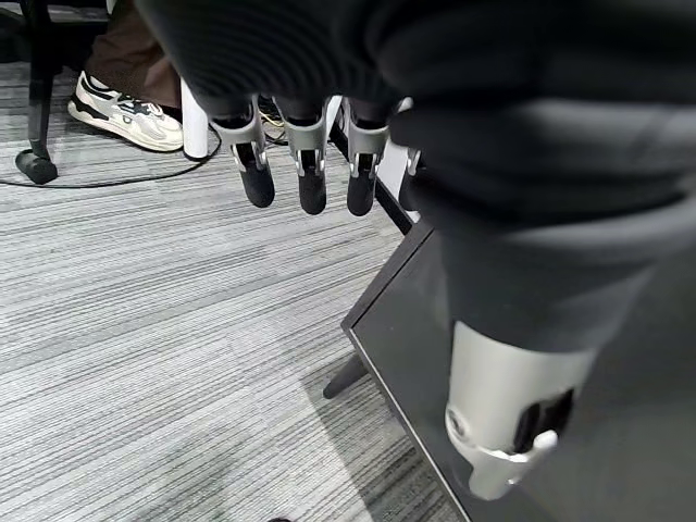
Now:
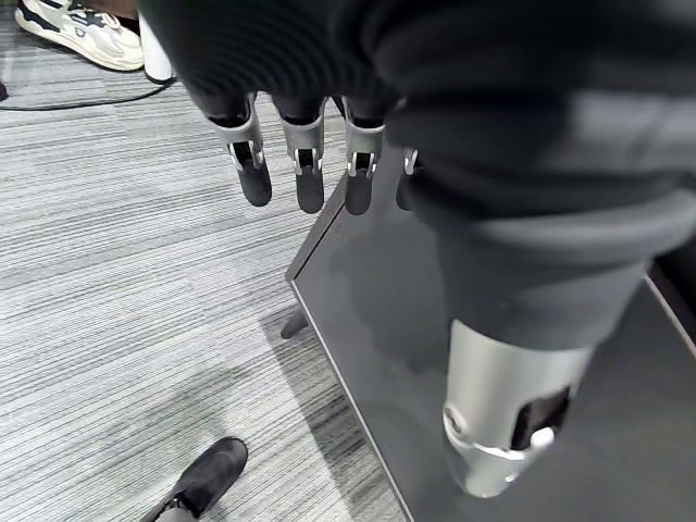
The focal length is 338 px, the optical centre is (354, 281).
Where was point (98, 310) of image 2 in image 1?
[137, 377]
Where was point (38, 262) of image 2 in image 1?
[79, 330]
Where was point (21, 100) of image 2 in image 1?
[69, 179]
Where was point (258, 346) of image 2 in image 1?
[301, 408]
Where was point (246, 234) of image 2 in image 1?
[281, 291]
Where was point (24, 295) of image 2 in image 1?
[63, 364]
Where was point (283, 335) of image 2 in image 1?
[326, 395]
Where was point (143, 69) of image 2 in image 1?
[182, 149]
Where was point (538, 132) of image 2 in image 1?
on the gripper
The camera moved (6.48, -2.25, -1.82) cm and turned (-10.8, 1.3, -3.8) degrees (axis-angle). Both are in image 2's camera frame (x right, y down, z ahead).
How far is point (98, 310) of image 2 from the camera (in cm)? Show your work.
In image 1: (137, 377)
Lens distortion: small
With the camera's turn undone = (137, 377) rotated by (10.8, -1.3, 3.8) degrees = (129, 297)
Parallax in x = 129 - 98 = 31 px
Pixels from centre = 129 - 354 = -225 px
Depth = (focal length * move right - pixels from centre * move ahead) / parallax = (338 * 6.48 - (-225) * (-1.82)) / 31 = (2190.24 - 409.5) / 31 = 1780.74 / 31 = 57.4 cm
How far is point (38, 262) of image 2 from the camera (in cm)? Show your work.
In image 1: (79, 330)
Lens distortion: small
With the camera's turn undone = (79, 330) rotated by (10.8, -1.3, 3.8) degrees = (67, 247)
Parallax in x = 67 - 38 = 29 px
Pixels from centre = 67 - 354 = -287 px
Depth = (focal length * move right - pixels from centre * move ahead) / parallax = (338 * 6.48 - (-287) * (-1.82)) / 29 = (2190.24 - 522.34) / 29 = 1667.9 / 29 = 57.5 cm
